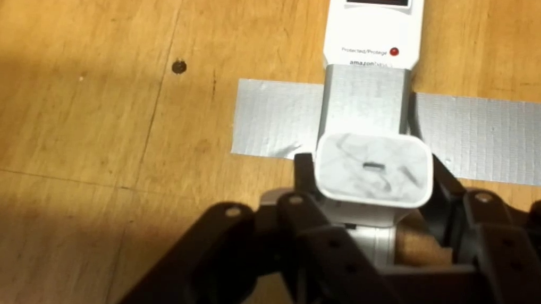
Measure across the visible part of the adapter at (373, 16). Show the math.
Actual size: about 4.9 cm
Edges: (328, 14), (422, 19)
Size in pixels = sqrt((422 - 328)^2 + (19 - 14)^2) = 94 px
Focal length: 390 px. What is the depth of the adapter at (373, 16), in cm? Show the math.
Depth = focal length * actual size / size in pixels = 390 * 4.9 / 94 = 20.3 cm
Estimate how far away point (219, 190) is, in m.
0.223
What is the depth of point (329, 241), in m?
0.096
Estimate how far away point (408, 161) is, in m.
0.141
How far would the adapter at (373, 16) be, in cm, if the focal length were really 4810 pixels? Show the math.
Depth = focal length * actual size / size in pixels = 4810 * 4.9 / 94 = 250.7 cm
